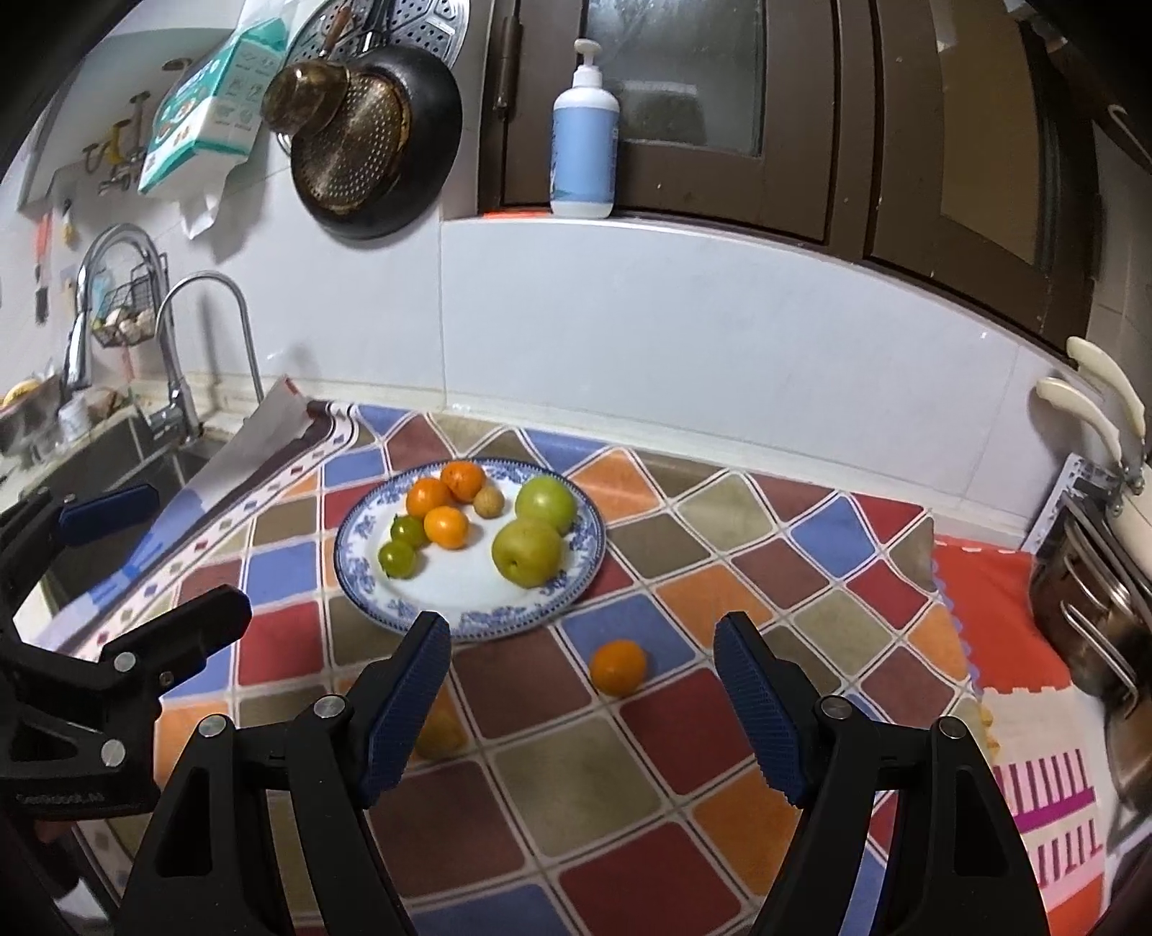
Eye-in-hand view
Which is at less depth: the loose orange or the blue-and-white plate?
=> the loose orange
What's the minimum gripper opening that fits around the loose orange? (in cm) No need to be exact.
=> around 3 cm
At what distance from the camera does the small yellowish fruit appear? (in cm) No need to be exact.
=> around 19 cm
